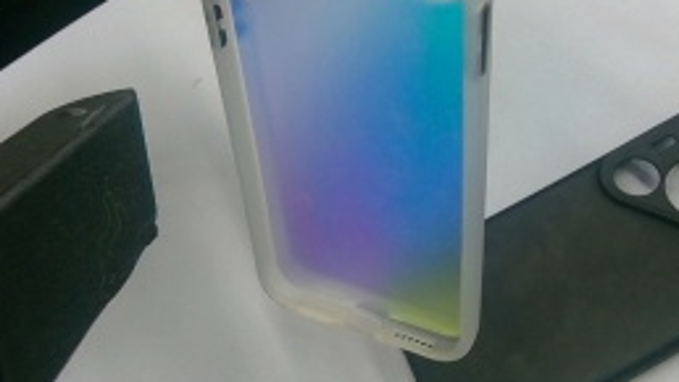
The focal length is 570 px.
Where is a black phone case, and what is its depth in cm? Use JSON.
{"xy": [614, 283], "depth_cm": 20.7}
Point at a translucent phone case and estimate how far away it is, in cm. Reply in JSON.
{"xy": [351, 38], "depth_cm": 13.3}
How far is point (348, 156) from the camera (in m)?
0.150
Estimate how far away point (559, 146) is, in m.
0.260
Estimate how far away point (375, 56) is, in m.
0.133
